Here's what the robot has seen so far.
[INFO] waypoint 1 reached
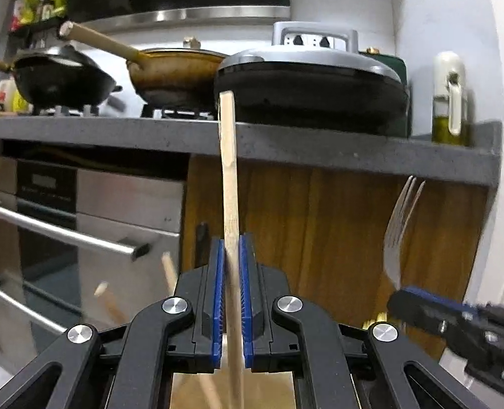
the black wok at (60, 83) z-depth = 721 mm
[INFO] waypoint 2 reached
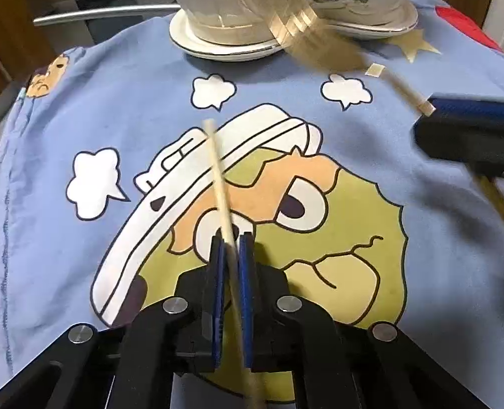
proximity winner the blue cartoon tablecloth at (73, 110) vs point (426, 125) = point (426, 125)
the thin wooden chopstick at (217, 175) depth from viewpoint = 148 mm
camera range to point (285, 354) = 70 mm
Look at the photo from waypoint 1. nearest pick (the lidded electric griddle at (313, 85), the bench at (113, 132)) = the lidded electric griddle
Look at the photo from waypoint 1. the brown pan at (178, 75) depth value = 589 mm
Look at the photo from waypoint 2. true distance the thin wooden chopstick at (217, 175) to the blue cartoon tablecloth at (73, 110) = 114 mm
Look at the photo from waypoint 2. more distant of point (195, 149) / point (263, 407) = point (195, 149)
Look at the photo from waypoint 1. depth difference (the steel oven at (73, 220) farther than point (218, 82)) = 94 mm
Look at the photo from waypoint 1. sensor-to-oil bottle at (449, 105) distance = 345 mm
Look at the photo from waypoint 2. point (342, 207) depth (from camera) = 136 mm
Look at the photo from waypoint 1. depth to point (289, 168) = 394 mm
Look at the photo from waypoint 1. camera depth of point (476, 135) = 359 mm
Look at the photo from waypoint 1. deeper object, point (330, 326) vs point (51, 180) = point (51, 180)
